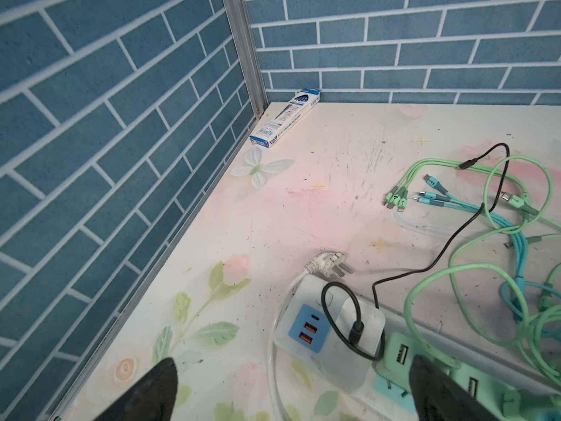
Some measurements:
**Question:** Does the white adapter appear on the left or right relative to the tool tip?
**Answer:** right

**Question:** Along the gripper's axis, how far is the white adapter ahead of the jaws?
**Answer:** approx. 10.1 centimetres

